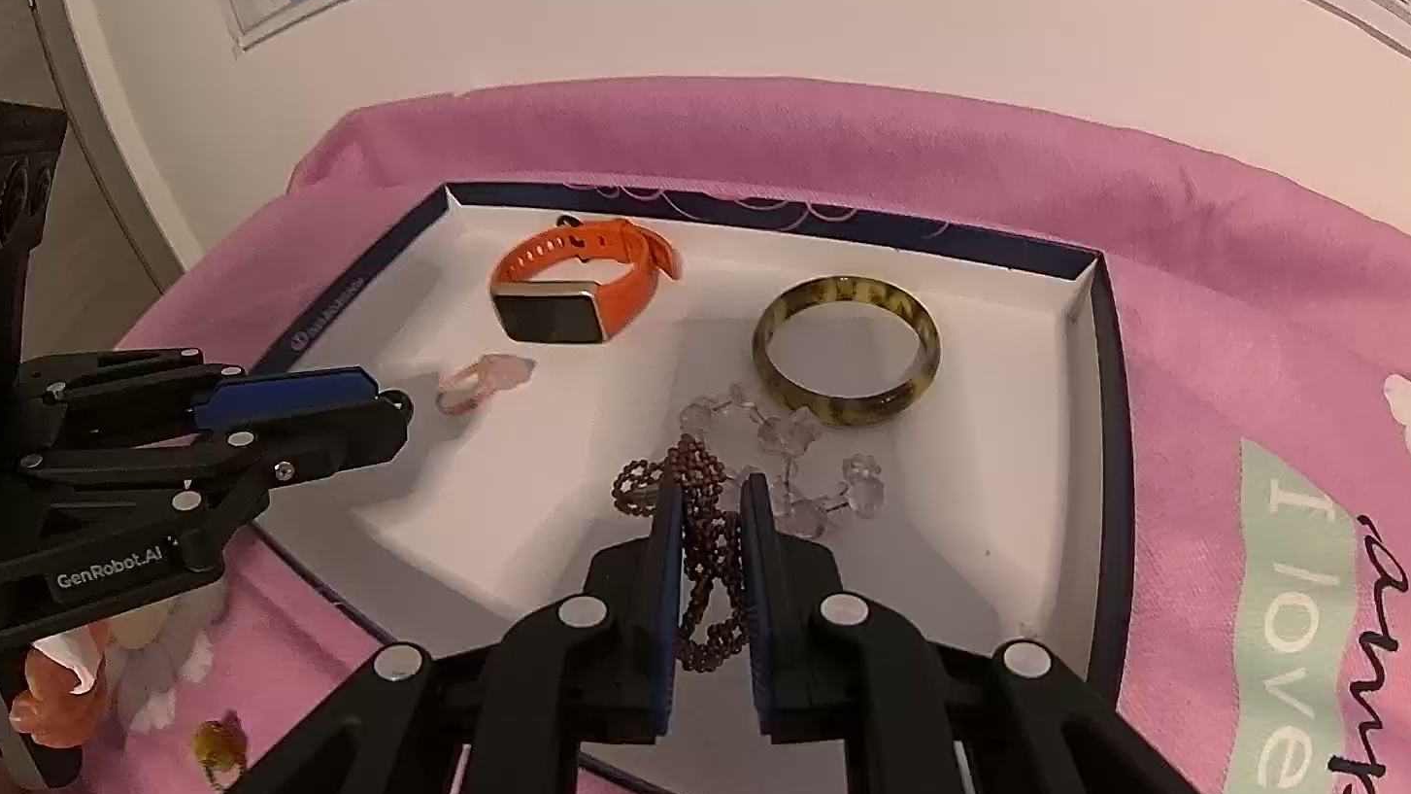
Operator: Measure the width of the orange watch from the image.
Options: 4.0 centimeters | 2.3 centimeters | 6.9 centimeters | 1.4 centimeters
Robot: 6.9 centimeters
